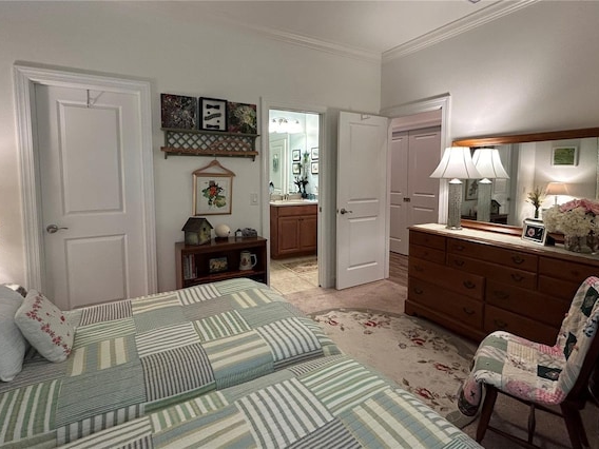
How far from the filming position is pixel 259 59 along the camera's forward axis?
3.42 metres

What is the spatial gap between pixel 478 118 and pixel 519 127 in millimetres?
377

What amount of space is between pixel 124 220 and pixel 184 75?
1.41m

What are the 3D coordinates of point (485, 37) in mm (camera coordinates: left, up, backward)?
(-1659, 1671, -3088)

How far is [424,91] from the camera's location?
12.0ft

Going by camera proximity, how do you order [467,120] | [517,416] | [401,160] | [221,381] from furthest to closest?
[401,160]
[467,120]
[517,416]
[221,381]

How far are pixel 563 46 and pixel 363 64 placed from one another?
6.48 feet

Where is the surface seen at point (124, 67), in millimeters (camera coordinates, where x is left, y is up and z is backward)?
(1462, 1310, -2817)

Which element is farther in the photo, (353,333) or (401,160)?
(401,160)

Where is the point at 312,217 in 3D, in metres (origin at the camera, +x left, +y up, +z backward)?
(-0.21, 0.11, -5.51)

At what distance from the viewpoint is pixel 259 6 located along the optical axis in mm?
2916

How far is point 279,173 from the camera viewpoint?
657 cm

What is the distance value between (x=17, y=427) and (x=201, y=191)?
2448 mm

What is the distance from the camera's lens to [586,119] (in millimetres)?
2523

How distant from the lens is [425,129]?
519cm

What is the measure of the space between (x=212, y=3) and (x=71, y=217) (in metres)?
2.15

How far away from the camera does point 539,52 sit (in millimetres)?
2737

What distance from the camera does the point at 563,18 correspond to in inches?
102

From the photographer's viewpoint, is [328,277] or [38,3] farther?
[328,277]

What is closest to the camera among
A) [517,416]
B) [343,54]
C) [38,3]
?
[517,416]

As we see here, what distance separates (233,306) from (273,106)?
93.5 inches

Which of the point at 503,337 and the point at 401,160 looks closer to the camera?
the point at 503,337

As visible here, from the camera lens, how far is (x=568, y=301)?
2.19 meters
